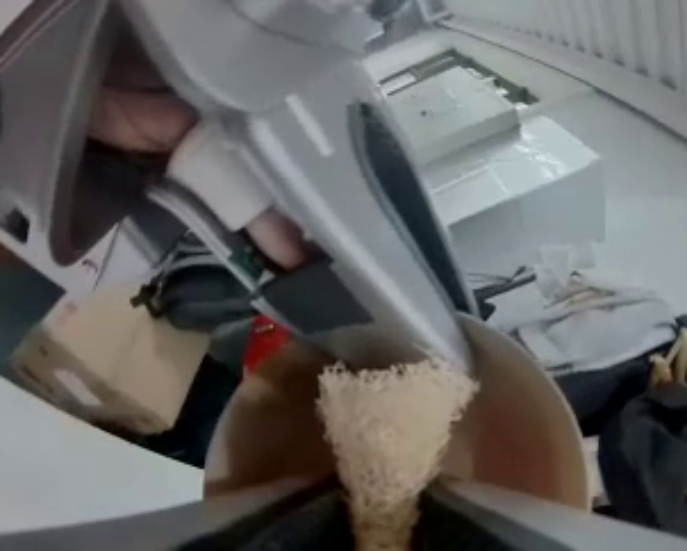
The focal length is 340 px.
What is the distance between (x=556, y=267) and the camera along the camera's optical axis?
32.66 inches

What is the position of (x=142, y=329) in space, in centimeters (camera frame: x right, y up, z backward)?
(-56.4, -14.0, -89.4)

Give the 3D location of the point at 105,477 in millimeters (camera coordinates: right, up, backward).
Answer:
(-265, -209, -302)

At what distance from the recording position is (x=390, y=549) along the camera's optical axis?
0.279 feet

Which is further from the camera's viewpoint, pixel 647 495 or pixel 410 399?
pixel 647 495

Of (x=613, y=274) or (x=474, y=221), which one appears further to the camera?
(x=474, y=221)

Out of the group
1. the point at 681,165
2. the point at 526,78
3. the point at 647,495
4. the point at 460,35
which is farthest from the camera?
the point at 460,35

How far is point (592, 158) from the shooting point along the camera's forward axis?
0.926 meters

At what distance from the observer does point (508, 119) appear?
1249mm

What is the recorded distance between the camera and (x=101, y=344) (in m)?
0.766

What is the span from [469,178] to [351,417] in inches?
49.44

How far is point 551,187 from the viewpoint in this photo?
3.193ft

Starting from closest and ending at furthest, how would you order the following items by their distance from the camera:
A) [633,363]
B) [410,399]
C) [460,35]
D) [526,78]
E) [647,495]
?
[410,399] → [647,495] → [633,363] → [526,78] → [460,35]

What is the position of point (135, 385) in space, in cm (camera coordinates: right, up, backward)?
(-54.5, -27.3, -80.3)

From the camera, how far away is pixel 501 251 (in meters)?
1.148

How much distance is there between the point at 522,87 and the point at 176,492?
141.90 inches

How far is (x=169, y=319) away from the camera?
970mm

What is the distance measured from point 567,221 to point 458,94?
2.886ft

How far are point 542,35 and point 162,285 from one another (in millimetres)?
3559

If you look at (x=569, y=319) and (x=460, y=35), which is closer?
(x=569, y=319)

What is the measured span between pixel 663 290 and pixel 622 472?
86.8 cm

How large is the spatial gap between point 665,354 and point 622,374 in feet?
0.842

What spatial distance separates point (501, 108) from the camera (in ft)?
4.122
